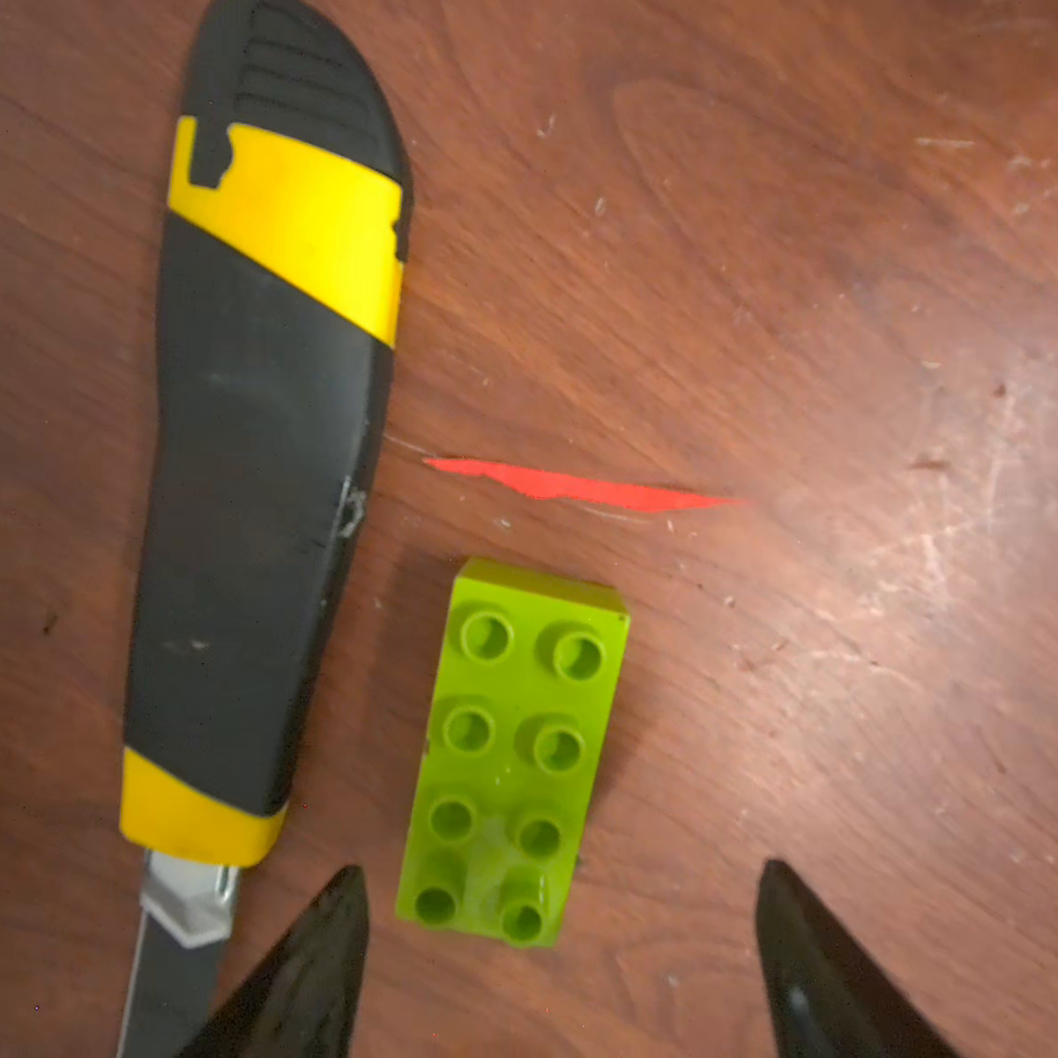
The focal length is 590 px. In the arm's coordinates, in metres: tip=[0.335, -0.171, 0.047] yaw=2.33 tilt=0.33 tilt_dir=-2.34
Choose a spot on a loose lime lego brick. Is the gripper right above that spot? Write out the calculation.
Loose lime lego brick: pixel (514, 751)
Going straight down, the gripper lands at: (571, 827)
Gap right in the picture ≈ -0.010 m
Gap up in the picture ≈ 0.012 m
Picture right, in the arm's axes = (cos(yaw), sin(yaw)) = (cos(2.33), sin(2.33)) = (-0.688, 0.725)
Picture up, in the arm's axes = (-sin(yaw), cos(yaw)) = (-0.725, -0.688)
Move = gap right × picture right + gap up × picture up = -0.010 × (-0.688, 0.725) + 0.012 × (-0.725, -0.688) = (-0.002, -0.016) m
Goal = tip + move = (0.335, -0.171) + (-0.002, -0.016) = (0.333, -0.187) m
Distance to move = √((-0.002)² + (-0.016)²) = 0.016 m
Lined up (within 0.02 m)? 0.016 < 0.02, so yes
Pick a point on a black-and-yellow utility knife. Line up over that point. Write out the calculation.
Black-and-yellow utility knife: pixel (267, 457)
Going straight down, the gripper lands at: (571, 827)
Gap right in the picture ≈ -0.053 m
Gap up in the picture ≈ 0.064 m
Picture right, in the arm's axes = (cos(yaw), sin(yaw)) = (cos(2.33), sin(2.33)) = (-0.688, 0.725)
Picture up, in the arm's axes = (-sin(yaw), cos(yaw)) = (-0.725, -0.688)
Move = gap right × picture right + gap up × picture up = -0.053 × (-0.688, 0.725) + 0.064 × (-0.725, -0.688) = (-0.010, -0.082) m
Goal = tip + move = (0.335, -0.171) + (-0.010, -0.082) = (0.325, -0.253) m
Distance to move = √((-0.010)² + (-0.082)²) = 0.083 m
Lined up to begin with (within 0.02 m)? 0.083 ≥ 0.02, so no
